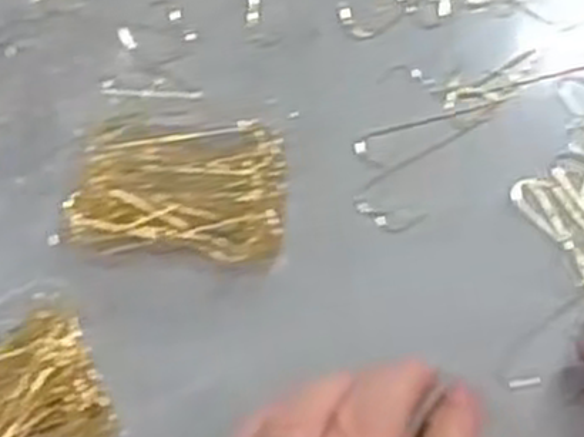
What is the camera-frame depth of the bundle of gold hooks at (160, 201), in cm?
37.6
